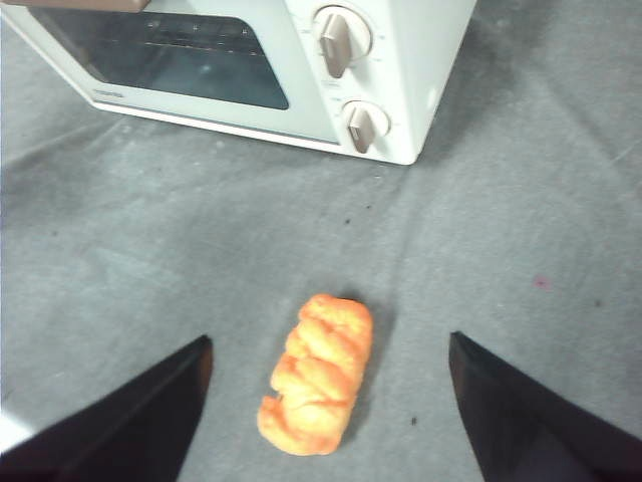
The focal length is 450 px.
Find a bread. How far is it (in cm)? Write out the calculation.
Location: (316, 375)
Edge pixels: (290, 452), (346, 299)
Apparent size = sqrt((346 - 290)^2 + (452 - 299)^2) = 163 px
Physical size ≈ 10.5 cm
Depth = focal length * physical size / apparent size = 450 * 10.5 / 163 = 29.0 cm
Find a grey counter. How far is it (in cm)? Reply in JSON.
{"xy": [522, 252], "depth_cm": 33.8}
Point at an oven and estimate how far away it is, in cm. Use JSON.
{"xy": [302, 70], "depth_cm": 31.2}
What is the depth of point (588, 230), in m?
0.334
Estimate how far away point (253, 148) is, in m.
0.451
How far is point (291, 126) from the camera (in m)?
0.387
